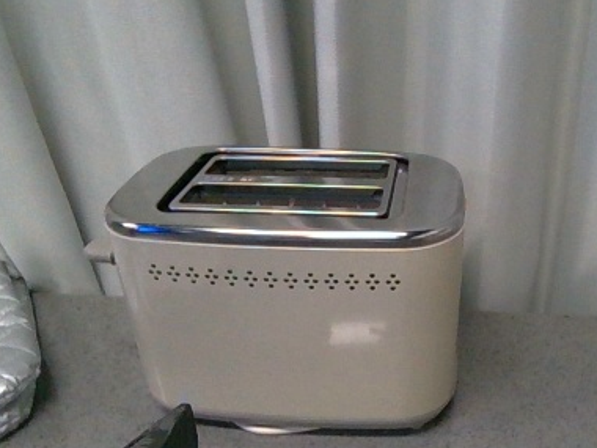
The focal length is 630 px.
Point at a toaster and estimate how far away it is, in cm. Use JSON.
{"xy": [291, 274], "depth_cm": 41.3}
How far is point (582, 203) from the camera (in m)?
0.623
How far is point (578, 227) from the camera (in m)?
0.638
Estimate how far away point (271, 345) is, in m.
0.442
